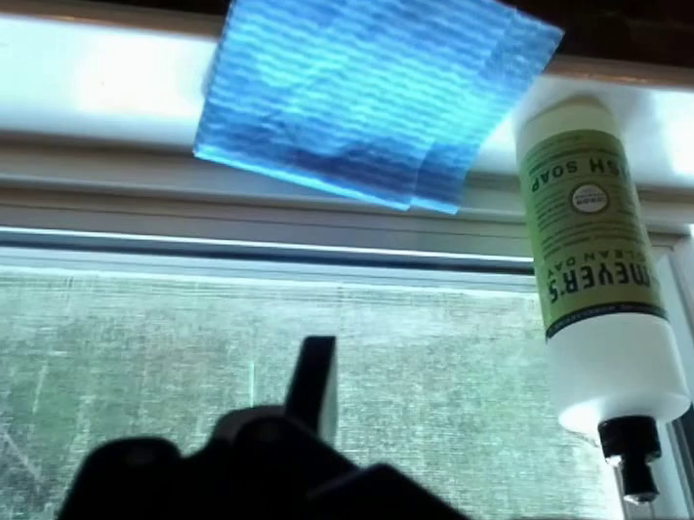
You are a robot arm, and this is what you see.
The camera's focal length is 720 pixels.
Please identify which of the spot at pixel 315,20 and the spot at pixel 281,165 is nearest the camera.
the spot at pixel 315,20
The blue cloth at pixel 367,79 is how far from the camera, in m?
0.38 metres
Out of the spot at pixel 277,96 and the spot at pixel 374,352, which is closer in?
the spot at pixel 277,96
